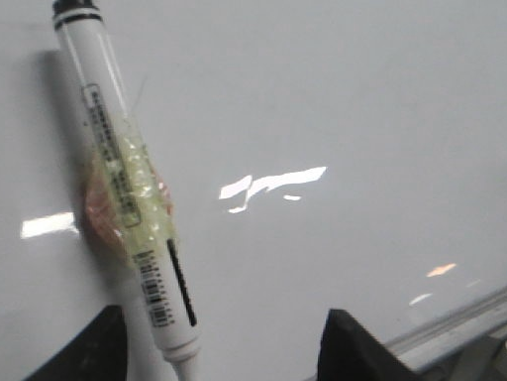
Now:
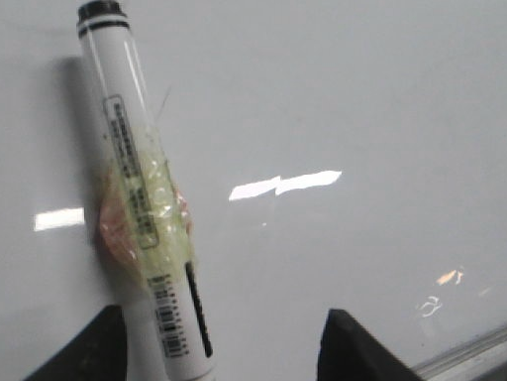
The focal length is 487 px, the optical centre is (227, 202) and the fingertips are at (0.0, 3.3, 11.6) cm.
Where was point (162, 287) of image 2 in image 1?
[147, 262]
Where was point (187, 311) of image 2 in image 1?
[171, 283]
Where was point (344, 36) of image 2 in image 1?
[314, 30]
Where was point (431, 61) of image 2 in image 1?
[398, 52]
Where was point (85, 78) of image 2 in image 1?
[63, 70]
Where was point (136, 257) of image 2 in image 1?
[121, 236]
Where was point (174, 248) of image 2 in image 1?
[156, 226]
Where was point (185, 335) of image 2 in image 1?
[171, 306]
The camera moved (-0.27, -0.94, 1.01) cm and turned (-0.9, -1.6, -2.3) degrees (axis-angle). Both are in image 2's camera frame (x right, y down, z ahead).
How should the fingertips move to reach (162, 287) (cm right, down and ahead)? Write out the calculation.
Match in image 1: (147, 262)
Lens distortion: small
Without the rotation = (147, 262) rotated by (0.9, 1.6, 2.3) degrees = (159, 251)
Parallax in y = 251 − 287 = -36 px
Pixels from centre = 251 − 202 = 49 px
Depth = (focal length × move down − pixels from centre × move ahead) / parallax = (487 × (-0.94) − 49 × 1.01) / (-36) = (-457.78 − 49.49) / (-36) = -507.27 / (-36) = 14.1 cm
Right of the camera = (x − centre x) × depth / focal length = (162 − 227) × 14.1 / 487 = -1.9 cm
Down from the camera = (y − centre y) × depth / focal length = (287 − 202) × 14.1 / 487 = 2.5 cm
From the fingertips = (right, down, depth) − fingertips = (-1.9, 2.5, 14.1) − (0.0, 3.3, 11.6) = (-1.9, -0.8, 2.5) cm
Would closing now pinch that exact spot? no
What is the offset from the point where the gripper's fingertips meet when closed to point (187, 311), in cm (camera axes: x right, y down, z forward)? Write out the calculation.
Match in image 1: (171, 283)
Lens distortion: small
Without the rotation = (171, 283) rotated by (0.9, 1.6, 2.3) degrees = (182, 273)
Parallax in y = 273 − 311 = -38 px
Pixels from centre = 273 − 202 = 71 px
Depth = (focal length × move down − pixels from centre × move ahead) / parallax = (487 × (-0.94) − 71 × 1.01) / (-38) = (-457.78 − 71.71) / (-38) = -529.49 / (-38) = 13.9 cm
Right of the camera = (x − centre x) × depth / focal length = (187 − 227) × 13.9 / 487 = -1.1 cm
Down from the camera = (y − centre y) × depth / focal length = (311 − 202) × 13.9 / 487 = 3.1 cm
From the fingertips = (right, down, depth) − fingertips = (-1.1, 3.1, 13.9) − (0.0, 3.3, 11.6) = (-1.1, -0.2, 2.3) cm
Would closing now pinch that exact spot? no
